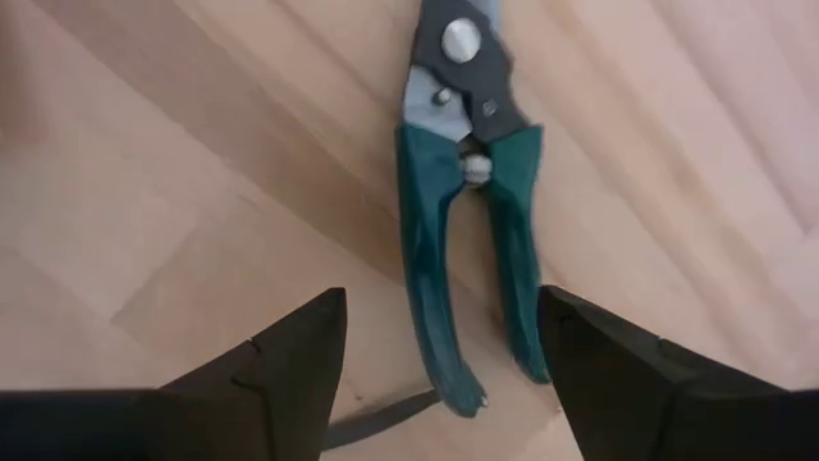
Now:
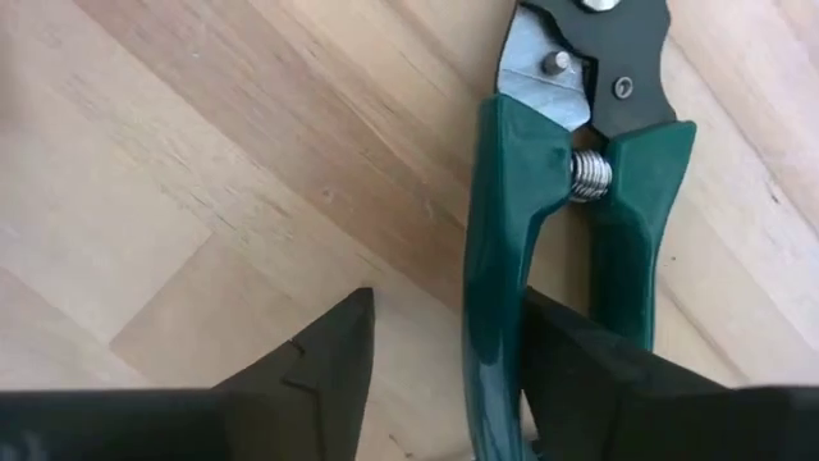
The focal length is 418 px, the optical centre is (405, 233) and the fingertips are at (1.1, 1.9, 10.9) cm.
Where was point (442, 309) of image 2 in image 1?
[387, 281]
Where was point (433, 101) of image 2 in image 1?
[361, 119]
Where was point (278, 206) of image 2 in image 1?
[250, 201]
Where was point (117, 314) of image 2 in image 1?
[117, 292]
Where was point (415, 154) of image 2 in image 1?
[351, 160]
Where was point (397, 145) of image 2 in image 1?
[338, 153]
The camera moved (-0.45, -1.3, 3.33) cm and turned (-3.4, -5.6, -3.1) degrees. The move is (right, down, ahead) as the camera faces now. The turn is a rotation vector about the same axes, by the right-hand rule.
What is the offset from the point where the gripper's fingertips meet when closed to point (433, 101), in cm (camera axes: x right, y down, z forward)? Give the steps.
Match in image 1: (361, 119)
Lens distortion: small
Without the rotation = (361, 119) rotated by (3.4, 5.6, 3.1) degrees = (409, 91)
Parallax in x = 409 - 433 = -24 px
Pixels from centre = 409 - 405 = 4 px
Depth = (focal length * move right - pixels from centre * move ahead) / parallax = (418 * (-0.45) - 4 * 3.33) / (-24) = (-188.1 - 13.32) / (-24) = -201.42 / (-24) = 8.4 cm
Right of the camera = (x - centre x) * depth / focal length = (433 - 405) * 8.4 / 418 = 0.6 cm
Down from the camera = (y - centre y) * depth / focal length = (101 - 233) * 8.4 / 418 = -2.7 cm
From the fingertips = (right, down, depth) - fingertips = (0.6, -2.7, 8.4) - (1.1, 1.9, 10.9) = (-0.5, -4.6, -2.5) cm
Between the fingers? no
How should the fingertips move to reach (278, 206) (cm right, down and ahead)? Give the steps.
Match in image 1: (250, 201)
Lens distortion: small
Without the rotation = (250, 201) rotated by (3.4, 5.6, 3.1) degrees = (297, 170)
Parallax in y = 170 - 206 = -36 px
Pixels from centre = 170 - 233 = -63 px
Depth = (focal length * move down - pixels from centre * move ahead) / parallax = (418 * (-1.3) - (-63) * 3.33) / (-36) = (-543.4 - (-209.79)) / (-36) = -333.61 / (-36) = 9.3 cm
Right of the camera = (x - centre x) * depth / focal length = (278 - 405) * 9.3 / 418 = -2.8 cm
Down from the camera = (y - centre y) * depth / focal length = (206 - 233) * 9.3 / 418 = -0.6 cm
From the fingertips = (right, down, depth) - fingertips = (-2.8, -0.6, 9.3) - (1.1, 1.9, 10.9) = (-3.9, -2.5, -1.6) cm
Between the fingers? no
